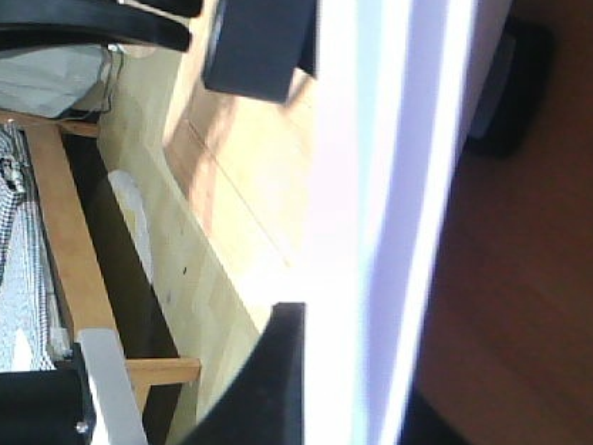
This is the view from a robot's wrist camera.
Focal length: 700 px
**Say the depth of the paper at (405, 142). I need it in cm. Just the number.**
6.4

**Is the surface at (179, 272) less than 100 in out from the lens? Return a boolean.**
True

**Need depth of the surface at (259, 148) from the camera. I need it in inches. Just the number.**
13.1

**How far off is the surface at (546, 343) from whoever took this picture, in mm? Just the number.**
179

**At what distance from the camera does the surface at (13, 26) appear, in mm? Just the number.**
150

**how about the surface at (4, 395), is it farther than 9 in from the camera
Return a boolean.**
True

